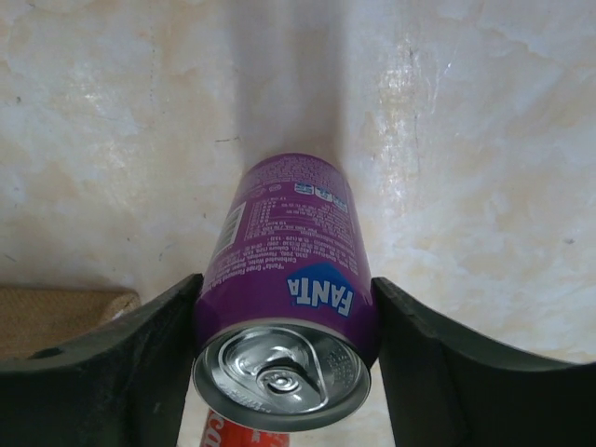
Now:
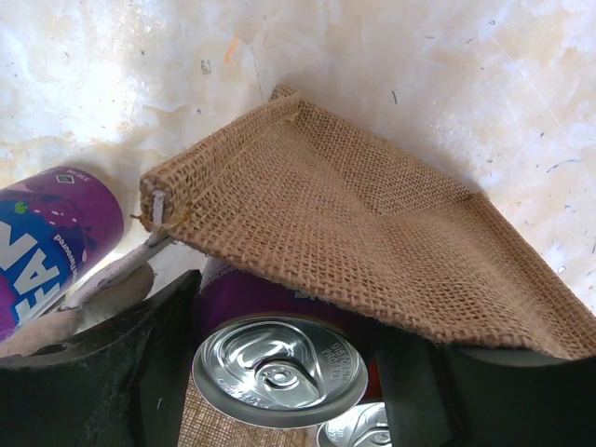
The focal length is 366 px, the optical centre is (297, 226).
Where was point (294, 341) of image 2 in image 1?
moved
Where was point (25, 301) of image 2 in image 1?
out of view
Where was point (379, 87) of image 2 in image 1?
out of view
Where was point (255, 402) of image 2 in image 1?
moved
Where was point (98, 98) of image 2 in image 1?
out of view
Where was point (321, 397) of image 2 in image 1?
moved
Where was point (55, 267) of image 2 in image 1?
out of view
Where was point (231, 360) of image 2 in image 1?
moved
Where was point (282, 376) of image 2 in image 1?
moved
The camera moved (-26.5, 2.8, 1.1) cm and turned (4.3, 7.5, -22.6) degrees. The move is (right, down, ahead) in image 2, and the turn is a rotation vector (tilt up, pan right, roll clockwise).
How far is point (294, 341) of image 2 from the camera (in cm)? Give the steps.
In image 1: it moved, so can't triangulate
Depth ≈ 10.2 cm
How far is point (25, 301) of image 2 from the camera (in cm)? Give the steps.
In image 1: out of view, so can't triangulate
Depth ≈ 16.7 cm
